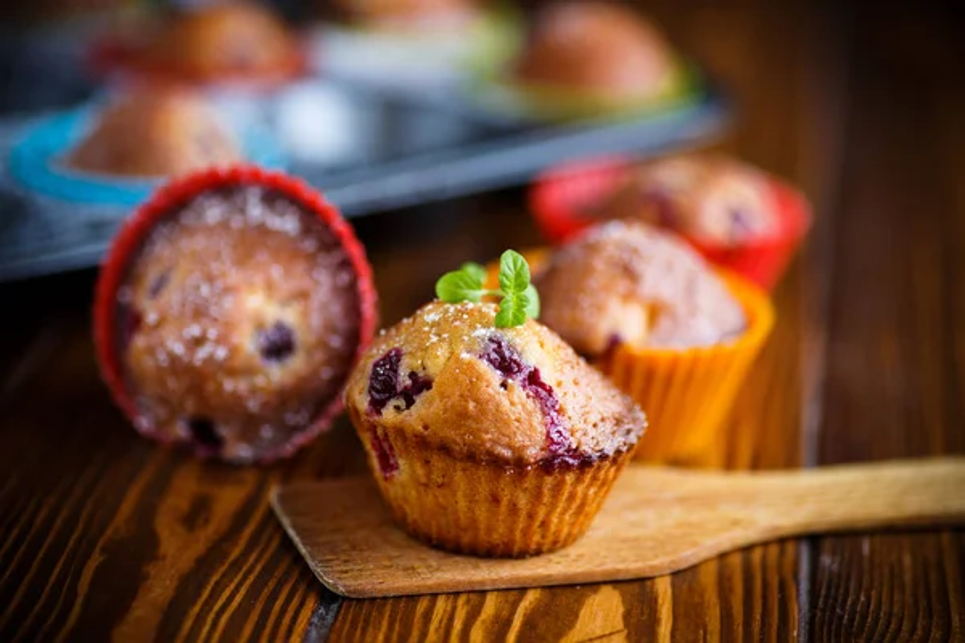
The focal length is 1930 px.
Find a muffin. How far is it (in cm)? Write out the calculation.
Location: (488, 430)
Endpoints: (356, 368), (607, 491)
Span in pixels = √((607 - 356)² + (491 - 368)²) = 280 px
Physical span ≈ 6.4 cm
Distance = focal length · physical span / span in pixels = 1930 · 6.4 / 280 = 44.1 cm
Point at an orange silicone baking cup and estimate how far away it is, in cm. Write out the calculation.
Location: (684, 376)
Endpoints: (488, 280), (732, 399)
Span in pixels = √((732 - 488)² + (399 - 280)²) = 271 px
Physical span ≈ 7.1 cm
Distance = focal length · physical span / span in pixels = 1930 · 7.1 / 271 = 50.6 cm
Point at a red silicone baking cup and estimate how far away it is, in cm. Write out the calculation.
Location: (171, 204)
Endpoints: (97, 291), (367, 259)
Span in pixels = √((367 - 97)² + (291 - 259)²) = 272 px
Physical span ≈ 7.0 cm
Distance = focal length · physical span / span in pixels = 1930 · 7.0 / 272 = 49.7 cm
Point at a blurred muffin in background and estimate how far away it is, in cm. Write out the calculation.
Location: (234, 314)
Endpoints: (201, 455), (262, 172)
Span in pixels = √((262 - 201)² + (455 - 172)²) = 289 px
Physical span ≈ 7.3 cm
Distance = focal length · physical span / span in pixels = 1930 · 7.3 / 289 = 48.8 cm
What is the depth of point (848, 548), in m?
0.474
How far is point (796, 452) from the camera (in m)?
0.521
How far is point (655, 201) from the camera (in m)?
0.587
